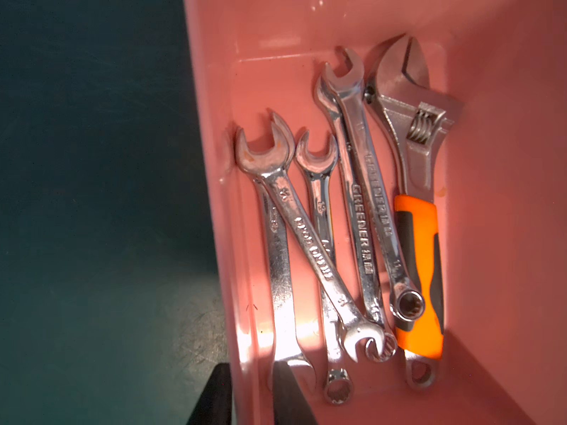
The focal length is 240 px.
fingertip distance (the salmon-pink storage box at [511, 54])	171 millimeters.
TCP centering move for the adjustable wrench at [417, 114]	89 millimeters right; 77 millimeters up.
